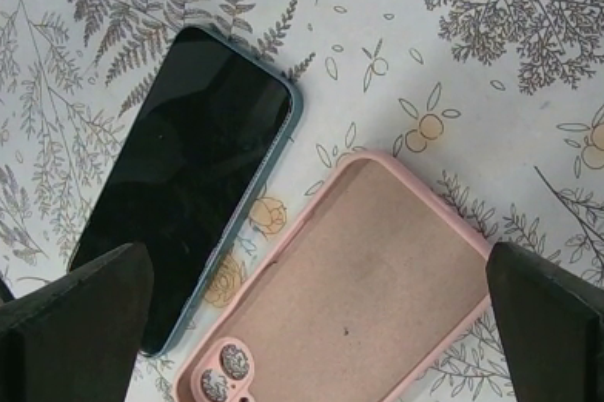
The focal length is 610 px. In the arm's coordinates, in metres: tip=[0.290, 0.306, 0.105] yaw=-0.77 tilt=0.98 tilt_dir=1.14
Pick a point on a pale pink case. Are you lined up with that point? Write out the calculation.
Pale pink case: at (375, 279)
Going straight down, the gripper lands at: (421, 240)
Error right in the image ≈ -0.019 m
Error up in the image ≈ -0.016 m
Image right, in the arm's axes = (cos(yaw), sin(yaw)) = (cos(-0.77), sin(-0.77)) = (0.718, -0.696)
Image up, in the arm's axes = (-sin(yaw), cos(yaw)) = (0.696, 0.718)
Move = error right · image right + error up · image up = -0.019 · (0.718, -0.696) + (-0.016) · (0.696, 0.718) = (-0.025, 0.002) m
Target = tip + move = (0.290, 0.306) + (-0.025, 0.002) = (0.265, 0.308) m
Distance to move = √((-0.025)² + 0.002²) = 0.025 m
Lined up (within 0.02 m)? 0.025 ≥ 0.02, so no
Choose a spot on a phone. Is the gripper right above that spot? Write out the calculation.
Phone: at (218, 114)
Going straight down, the gripper lands at: (421, 240)
Error right in the image ≈ -0.088 m
Error up in the image ≈ 0.053 m
Image right, in the arm's axes = (cos(yaw), sin(yaw)) = (cos(-0.77), sin(-0.77)) = (0.718, -0.696)
Image up, in the arm's axes = (-sin(yaw), cos(yaw)) = (0.696, 0.718)
Move = error right · image right + error up · image up = -0.088 · (0.718, -0.696) + 0.053 · (0.696, 0.718) = (-0.026, 0.099) m
Target = tip + move = (0.290, 0.306) + (-0.026, 0.099) = (0.264, 0.405) m
Distance to move = √((-0.026)² + 0.099²) = 0.102 m
Lined up (within 0.02 m)? 0.102 ≥ 0.02, so no
